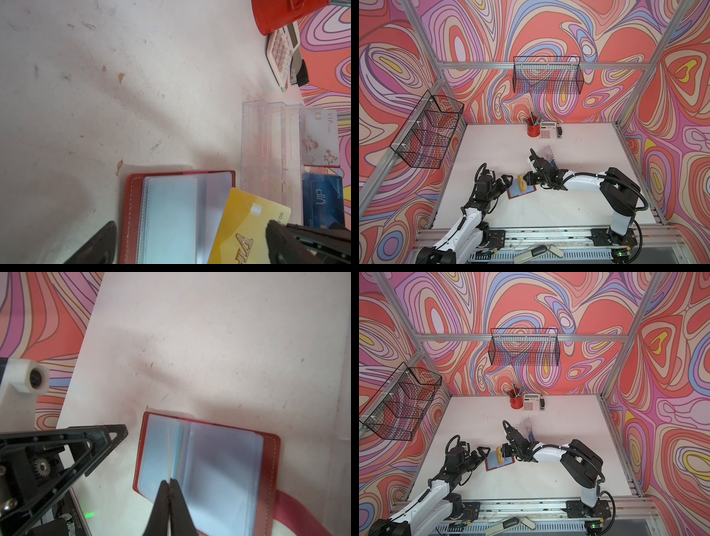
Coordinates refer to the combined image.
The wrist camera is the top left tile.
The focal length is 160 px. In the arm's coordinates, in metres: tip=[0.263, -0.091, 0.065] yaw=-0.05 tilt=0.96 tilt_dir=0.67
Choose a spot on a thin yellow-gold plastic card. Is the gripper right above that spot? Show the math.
Thin yellow-gold plastic card: pixel (237, 237)
Going straight down, the gripper lands at: (140, 211)
Gap right in the image ≈ 0.079 m
Gap up in the image ≈ -0.031 m
Image right, in the arm's axes = (cos(yaw), sin(yaw)) = (cos(-0.05), sin(-0.05)) = (0.999, -0.050)
Image up, in the arm's axes = (-sin(yaw), cos(yaw)) = (0.050, 0.999)
Move = gap right × image right + gap up × image up = 0.079 × (0.999, -0.050) + (-0.031) × (0.050, 0.999) = (0.077, -0.035) m
Goal = tip + move = (0.263, -0.091) + (0.077, -0.035) = (0.340, -0.126) m
Distance to move = √(0.077² + (-0.035)²) = 0.085 m
Lined up (within 0.02 m)? 0.085 ≥ 0.02, so no
